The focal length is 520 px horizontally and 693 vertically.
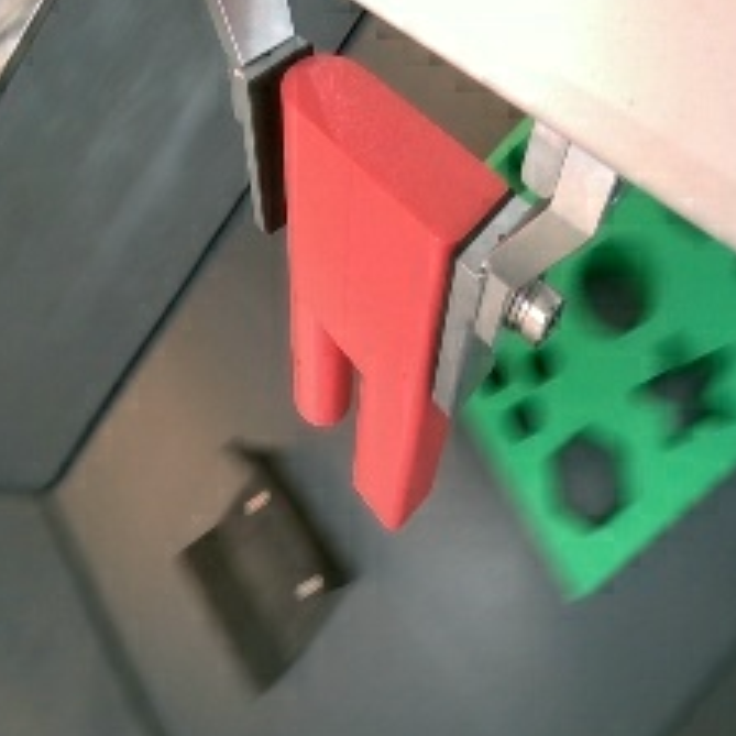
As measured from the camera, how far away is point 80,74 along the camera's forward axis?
462 millimetres

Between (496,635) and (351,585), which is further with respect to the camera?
(351,585)

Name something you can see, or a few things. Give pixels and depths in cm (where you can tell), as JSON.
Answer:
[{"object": "green board", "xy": [638, 391]}, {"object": "dark fixture", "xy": [268, 566], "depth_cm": 45.8}]

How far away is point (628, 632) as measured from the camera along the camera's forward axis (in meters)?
0.38

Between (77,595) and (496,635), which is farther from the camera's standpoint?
(77,595)

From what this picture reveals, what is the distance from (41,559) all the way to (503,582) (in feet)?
1.52

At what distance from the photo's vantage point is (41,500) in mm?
548

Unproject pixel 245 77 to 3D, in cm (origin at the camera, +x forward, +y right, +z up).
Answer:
(13.4, -3.2, 5.7)

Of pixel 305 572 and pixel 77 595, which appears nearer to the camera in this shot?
pixel 305 572

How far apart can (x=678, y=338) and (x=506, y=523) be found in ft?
0.51

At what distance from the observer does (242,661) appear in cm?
42.2

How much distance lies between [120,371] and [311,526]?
25.7 cm

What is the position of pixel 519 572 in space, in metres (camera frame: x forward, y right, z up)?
(0.405, 0.118, -0.120)

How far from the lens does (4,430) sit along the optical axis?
1.706 ft

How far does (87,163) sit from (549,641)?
51.4 centimetres

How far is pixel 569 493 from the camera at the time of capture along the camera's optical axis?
40.1 cm

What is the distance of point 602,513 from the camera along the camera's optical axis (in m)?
0.39

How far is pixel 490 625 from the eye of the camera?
405mm
